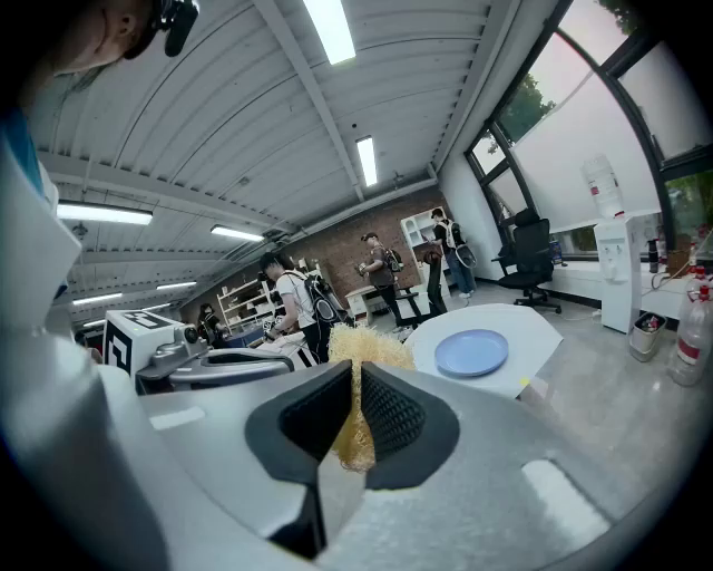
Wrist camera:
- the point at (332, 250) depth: 4.12 metres
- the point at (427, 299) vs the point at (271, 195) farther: The point at (271, 195)
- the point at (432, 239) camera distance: 3.32 metres
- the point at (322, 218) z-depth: 4.08 metres
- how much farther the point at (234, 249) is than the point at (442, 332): 2.88 metres
